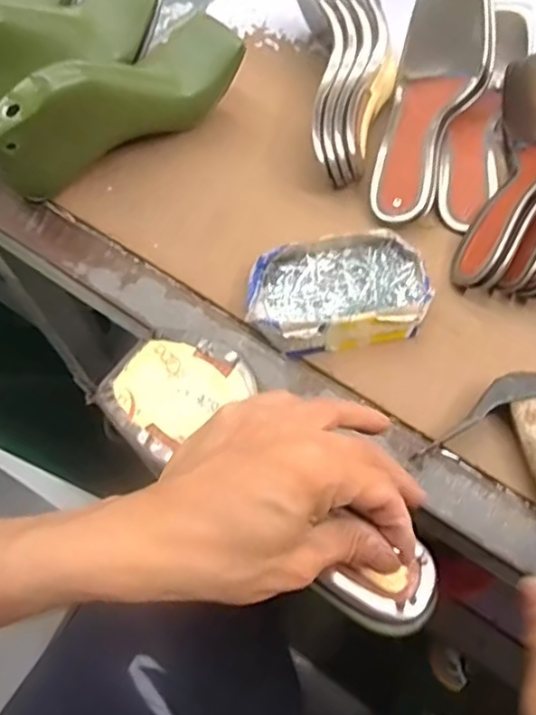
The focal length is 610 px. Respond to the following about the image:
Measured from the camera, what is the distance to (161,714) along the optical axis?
526 millimetres

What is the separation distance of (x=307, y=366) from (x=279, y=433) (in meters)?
0.16

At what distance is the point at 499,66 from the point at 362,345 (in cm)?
29.4

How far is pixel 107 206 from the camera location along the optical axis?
50.2 cm

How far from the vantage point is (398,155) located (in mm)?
493

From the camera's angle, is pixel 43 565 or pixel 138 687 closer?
pixel 43 565

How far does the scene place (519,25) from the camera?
0.51 metres

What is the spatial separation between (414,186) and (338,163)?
6.3 centimetres

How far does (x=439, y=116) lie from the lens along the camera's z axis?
19.39 inches

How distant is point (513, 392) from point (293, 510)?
8.20 inches

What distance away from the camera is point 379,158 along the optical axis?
498 mm

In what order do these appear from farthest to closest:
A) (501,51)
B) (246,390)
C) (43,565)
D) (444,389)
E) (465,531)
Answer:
1. (501,51)
2. (444,389)
3. (465,531)
4. (246,390)
5. (43,565)

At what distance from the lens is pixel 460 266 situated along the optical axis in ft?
1.50

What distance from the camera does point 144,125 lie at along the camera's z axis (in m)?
0.49

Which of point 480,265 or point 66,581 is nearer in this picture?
point 66,581

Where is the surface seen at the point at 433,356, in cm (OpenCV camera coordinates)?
(12.0, -0.1, 43.6)

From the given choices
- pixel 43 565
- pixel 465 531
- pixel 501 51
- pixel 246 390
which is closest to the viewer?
pixel 43 565

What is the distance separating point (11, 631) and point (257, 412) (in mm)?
824

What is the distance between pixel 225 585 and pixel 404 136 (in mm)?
394

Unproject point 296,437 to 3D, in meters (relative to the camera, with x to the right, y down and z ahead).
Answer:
(0.013, 0.036, 0.278)

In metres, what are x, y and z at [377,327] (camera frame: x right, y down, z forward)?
(0.077, -0.021, 0.426)

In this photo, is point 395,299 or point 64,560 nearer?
point 64,560

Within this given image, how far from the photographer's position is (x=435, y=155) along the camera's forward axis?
0.48 metres
